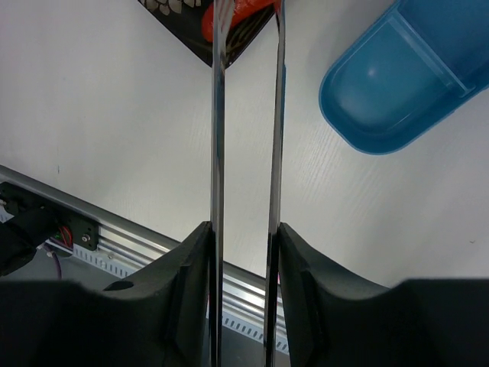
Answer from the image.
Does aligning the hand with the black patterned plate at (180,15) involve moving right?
nope
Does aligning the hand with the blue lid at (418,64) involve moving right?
yep
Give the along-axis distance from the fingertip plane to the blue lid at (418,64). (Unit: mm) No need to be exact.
183
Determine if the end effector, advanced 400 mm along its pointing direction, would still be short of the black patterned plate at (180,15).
nope
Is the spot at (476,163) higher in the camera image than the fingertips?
yep
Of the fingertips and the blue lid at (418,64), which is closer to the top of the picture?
the blue lid at (418,64)
